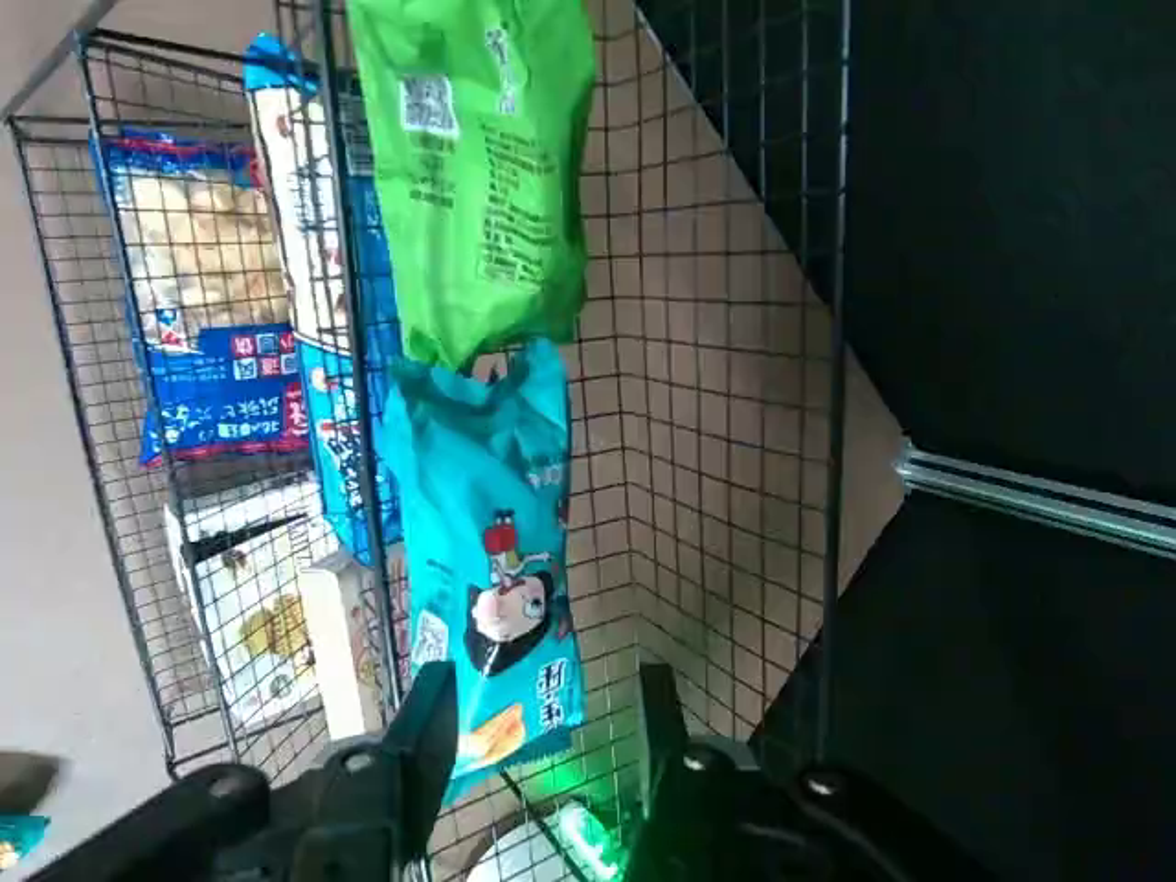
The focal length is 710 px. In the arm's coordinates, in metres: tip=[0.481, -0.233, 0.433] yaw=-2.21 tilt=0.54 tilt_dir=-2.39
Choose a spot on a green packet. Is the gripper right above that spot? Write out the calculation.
Green packet: at (474, 87)
Spot straight below the gripper: (489, 631)
Gap right in the picture ~ -0.003 m
Gap up in the picture ~ 0.127 m
Picture right, in the arm's axes = (cos(yaw), sin(yaw)) = (cos(-2.21), sin(-2.21)) = (-0.597, -0.803)
Picture up, in the arm's axes = (-sin(yaw), cos(yaw)) = (0.803, -0.597)
Move = gap right * picture right + gap up * picture up = -0.003 * (-0.597, -0.803) + 0.127 * (0.803, -0.597) = (0.104, -0.073) m
Target = tip + move = (0.481, -0.233) + (0.104, -0.073) = (0.585, -0.306) m
Distance to move = sqrt(0.104**2 + (-0.073)**2) = 0.127 m
Lined up (within 0.02 m)? 0.127 >= 0.02, so no
